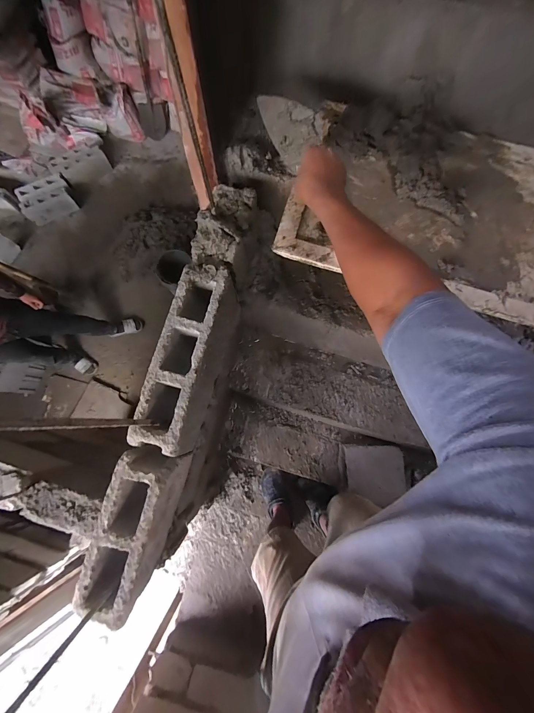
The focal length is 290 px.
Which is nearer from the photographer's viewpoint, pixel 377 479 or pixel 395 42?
pixel 395 42

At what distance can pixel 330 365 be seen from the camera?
1.014 m

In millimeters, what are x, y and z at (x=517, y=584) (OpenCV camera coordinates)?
(129, 117, 151)

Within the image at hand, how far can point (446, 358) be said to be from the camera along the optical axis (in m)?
0.245

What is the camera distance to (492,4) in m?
0.528

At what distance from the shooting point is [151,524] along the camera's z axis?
1.773 ft

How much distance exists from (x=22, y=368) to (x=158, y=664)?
2001 mm

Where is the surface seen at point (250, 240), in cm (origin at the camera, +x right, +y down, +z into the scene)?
(-5.0, -33.9, 85.7)

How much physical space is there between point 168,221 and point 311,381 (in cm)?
214.6

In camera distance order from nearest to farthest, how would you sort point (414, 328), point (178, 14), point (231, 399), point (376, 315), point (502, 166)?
point (414, 328), point (376, 315), point (178, 14), point (502, 166), point (231, 399)

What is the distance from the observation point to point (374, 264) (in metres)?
0.365

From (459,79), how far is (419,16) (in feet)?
0.524

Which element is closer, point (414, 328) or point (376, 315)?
point (414, 328)

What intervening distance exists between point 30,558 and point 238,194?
2.277 meters

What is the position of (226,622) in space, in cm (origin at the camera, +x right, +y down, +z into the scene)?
(-21.8, 143.9, 158.6)

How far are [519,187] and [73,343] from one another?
2783 millimetres

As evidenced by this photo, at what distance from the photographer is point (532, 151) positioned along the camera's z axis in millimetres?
665

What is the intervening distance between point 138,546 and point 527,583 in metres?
0.566

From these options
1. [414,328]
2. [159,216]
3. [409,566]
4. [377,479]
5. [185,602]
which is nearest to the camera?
[409,566]

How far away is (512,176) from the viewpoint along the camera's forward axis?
0.683 m

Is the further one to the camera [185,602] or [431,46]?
[185,602]

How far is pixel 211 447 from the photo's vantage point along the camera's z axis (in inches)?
41.00

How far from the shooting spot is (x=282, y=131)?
60.1 centimetres
